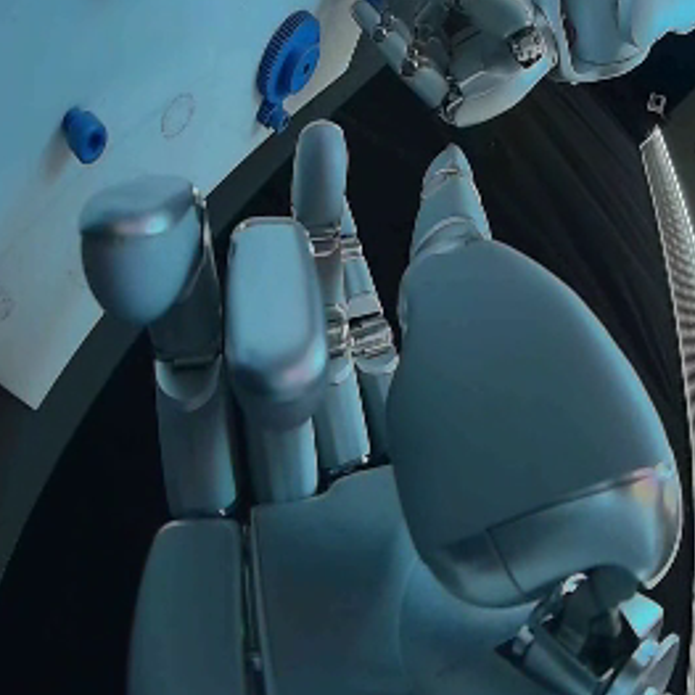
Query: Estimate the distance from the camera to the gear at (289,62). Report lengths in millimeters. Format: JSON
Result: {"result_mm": 216}
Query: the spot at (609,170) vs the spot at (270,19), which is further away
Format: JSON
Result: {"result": "spot at (609,170)"}
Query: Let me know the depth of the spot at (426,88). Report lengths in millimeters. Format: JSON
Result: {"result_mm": 235}
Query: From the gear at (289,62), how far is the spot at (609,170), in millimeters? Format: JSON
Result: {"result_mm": 2010}
